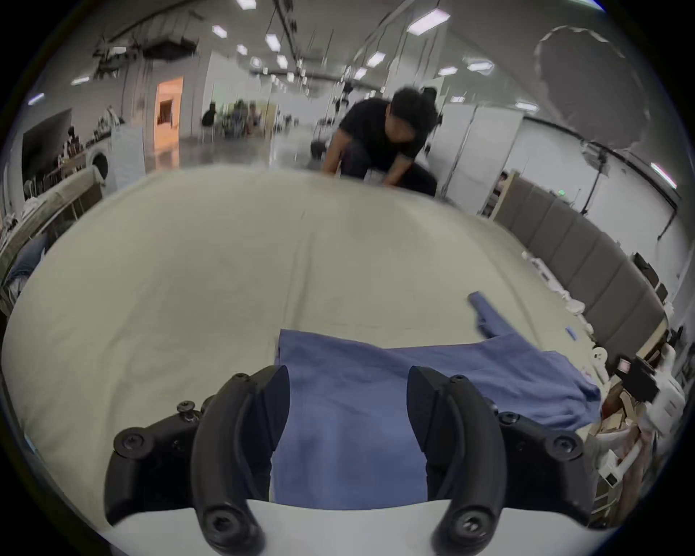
depth of the spot at 383,458
Give it in mm. Digits only. 137
Can you tell how far the spot at 345,329 is from the camera in mm? Digits only. 249
Please report the distance between the lens and the spot at 311,248. Give it in mm. Digits only. 361
The spot at 383,458 from the spot at 319,166, distance in mm? Digits only. 3407
Camera-to-spot at 277,223 range in mm? Digits only. 401
Please give distance of the spot at 345,329 from the spot at 311,248. Give it in mm. Digits only. 174
What's the depth to the spot at 485,388 in mm? Digits only. 214
Tell me how far into the scene the spot at 474,272 sits, measured from the camera. Give it in mm. Digits only. 468
